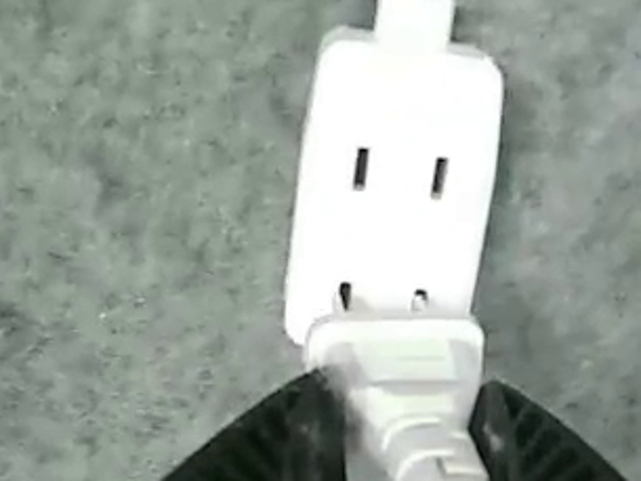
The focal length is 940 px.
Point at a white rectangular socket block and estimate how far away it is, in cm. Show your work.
Location: (400, 143)
Opposite edges: (300, 160), (492, 184)
Apparent span = sqrt((492 - 300)^2 + (184 - 160)^2) = 193 px
True span: about 2.9 cm
Distance from the camera = focal length * true span / apparent span = 940 * 2.9 / 193 = 14.1 cm
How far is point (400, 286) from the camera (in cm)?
14.8
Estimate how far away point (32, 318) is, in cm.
17.1
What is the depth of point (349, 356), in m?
0.137
